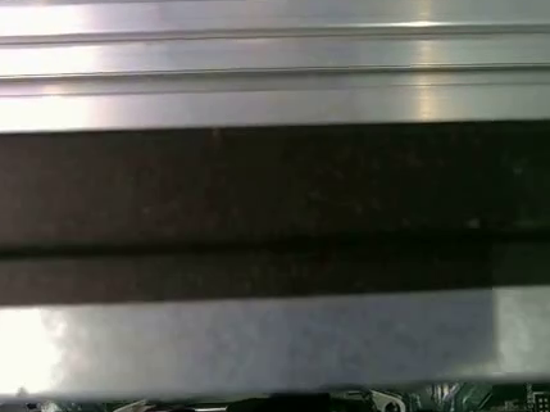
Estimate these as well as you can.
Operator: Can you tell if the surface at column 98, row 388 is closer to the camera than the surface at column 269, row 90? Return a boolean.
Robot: true
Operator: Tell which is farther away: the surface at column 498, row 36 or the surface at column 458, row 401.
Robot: My answer is the surface at column 498, row 36.
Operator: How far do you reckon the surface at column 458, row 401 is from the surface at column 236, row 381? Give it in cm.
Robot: About 8.3 cm, straight-line.
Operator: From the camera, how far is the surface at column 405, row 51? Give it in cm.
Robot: 21.7 cm or so.
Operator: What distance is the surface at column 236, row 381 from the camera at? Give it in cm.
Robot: Approximately 20.3 cm.
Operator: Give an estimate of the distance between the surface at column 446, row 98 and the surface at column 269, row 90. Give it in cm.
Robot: Roughly 7.7 cm in a straight line.
